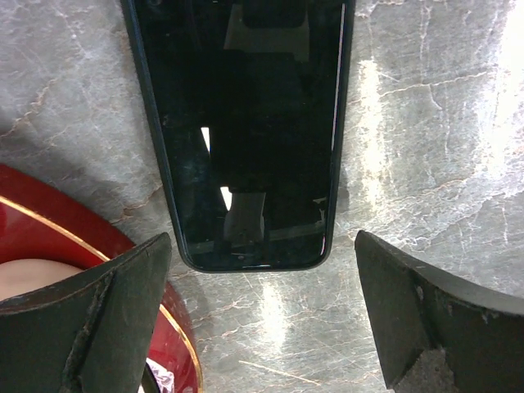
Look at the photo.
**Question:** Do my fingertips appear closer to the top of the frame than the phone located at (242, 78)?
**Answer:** No.

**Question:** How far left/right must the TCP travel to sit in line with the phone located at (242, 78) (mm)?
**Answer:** Left by 7 millimeters.

